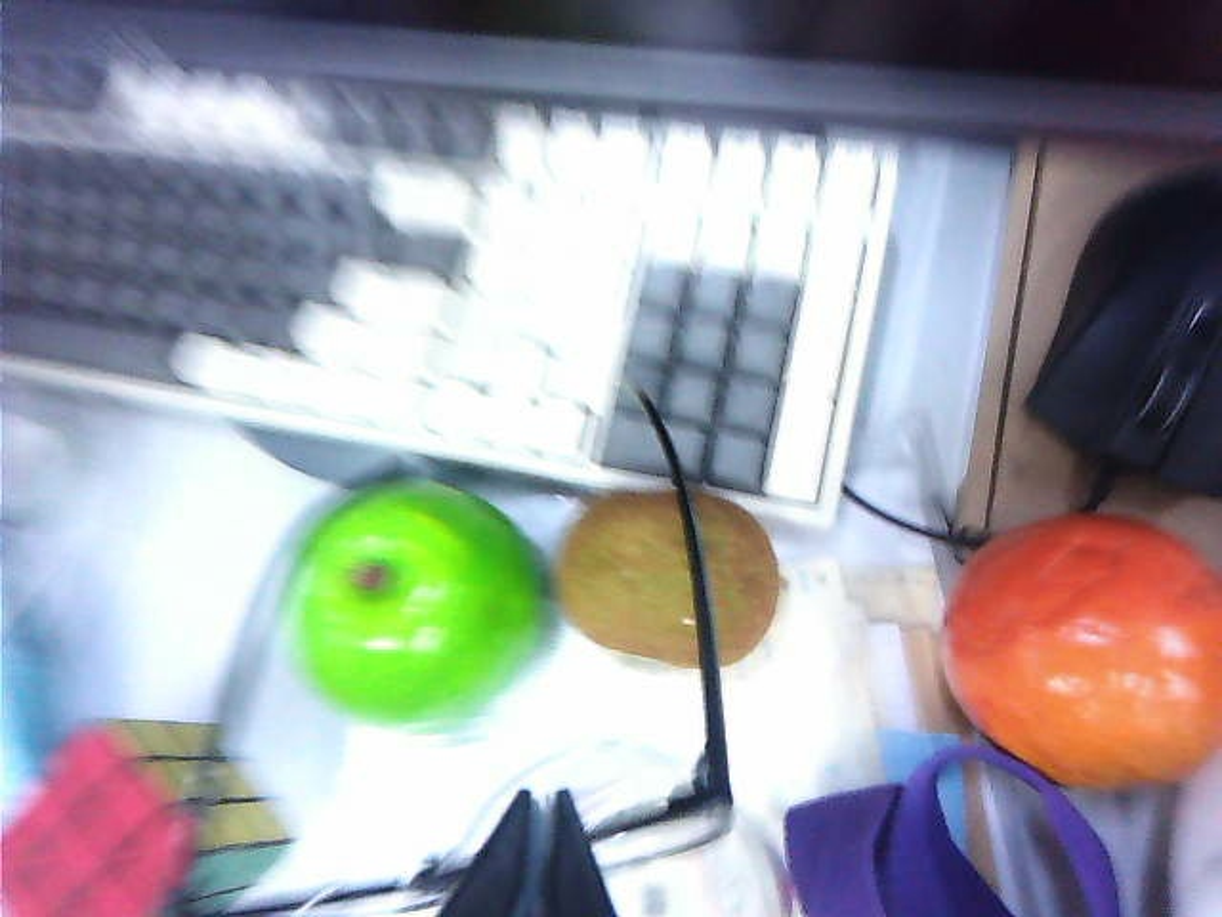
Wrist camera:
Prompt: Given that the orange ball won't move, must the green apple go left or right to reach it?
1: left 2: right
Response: 2

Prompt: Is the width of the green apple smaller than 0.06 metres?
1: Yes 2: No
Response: 2

